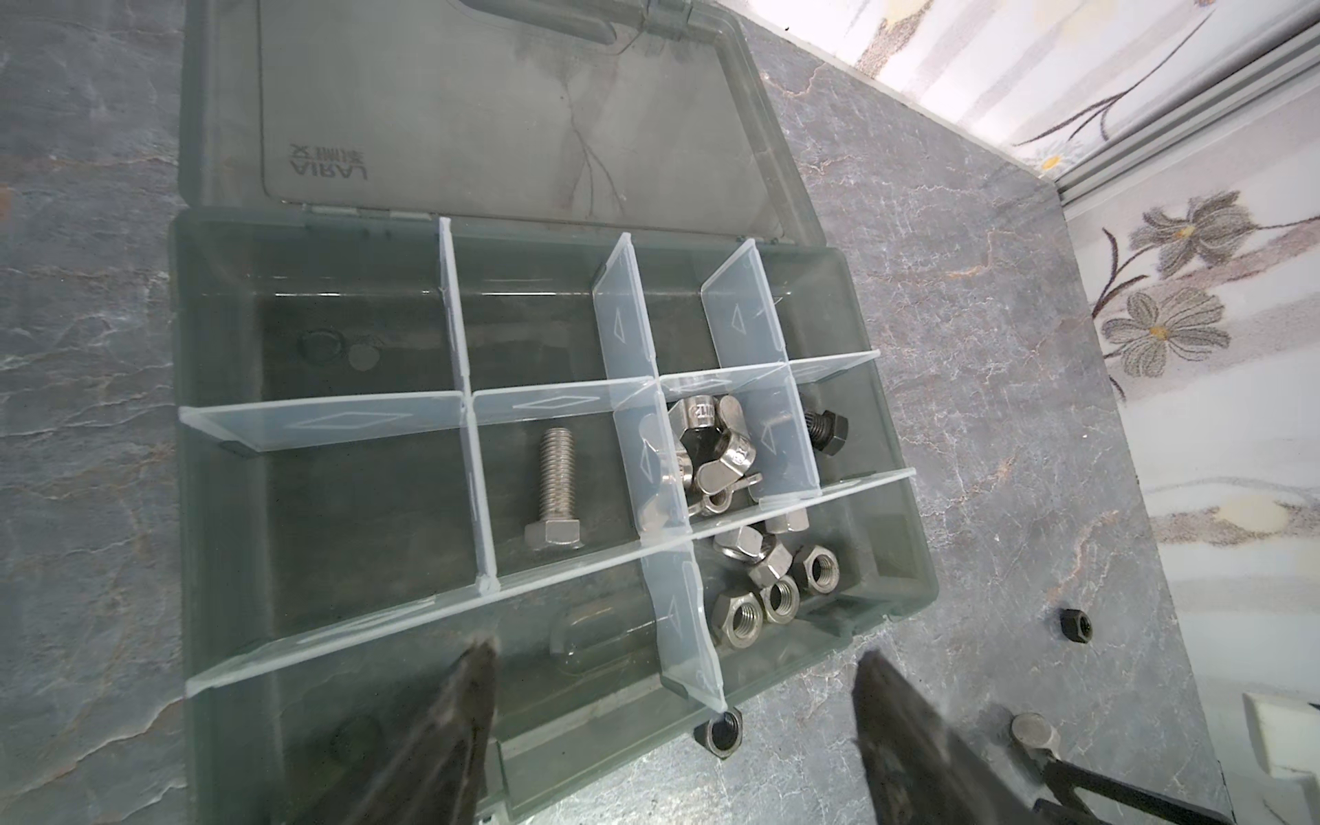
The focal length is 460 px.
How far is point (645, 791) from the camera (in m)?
0.206
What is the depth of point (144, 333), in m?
0.168
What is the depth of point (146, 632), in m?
0.151
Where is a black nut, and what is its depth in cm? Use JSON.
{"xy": [1074, 623], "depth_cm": 36.5}
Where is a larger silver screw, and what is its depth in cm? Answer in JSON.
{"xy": [557, 531], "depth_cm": 18.9}
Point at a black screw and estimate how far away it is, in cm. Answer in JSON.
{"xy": [827, 425], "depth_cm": 27.7}
